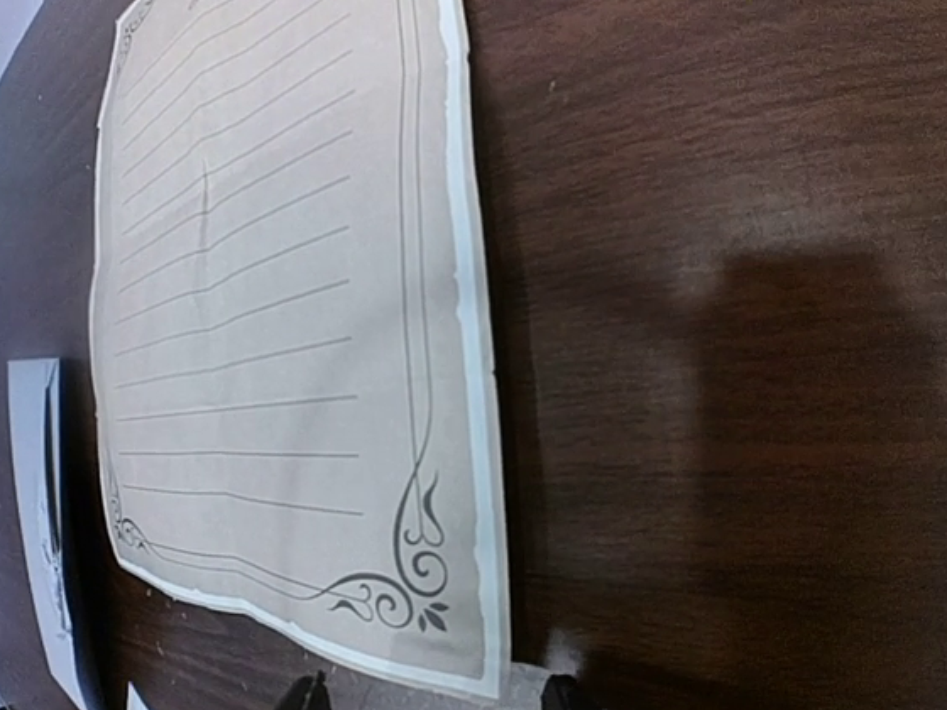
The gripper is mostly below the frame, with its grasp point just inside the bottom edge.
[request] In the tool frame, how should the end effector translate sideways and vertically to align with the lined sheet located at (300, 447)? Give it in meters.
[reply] Aligning the claw with the lined sheet located at (300, 447) in the tool frame takes 0.032m left and 0.023m up.
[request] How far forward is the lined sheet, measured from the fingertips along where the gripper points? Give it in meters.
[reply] The forward distance from the fingertips along the tool axis to the lined sheet is 0.055m.
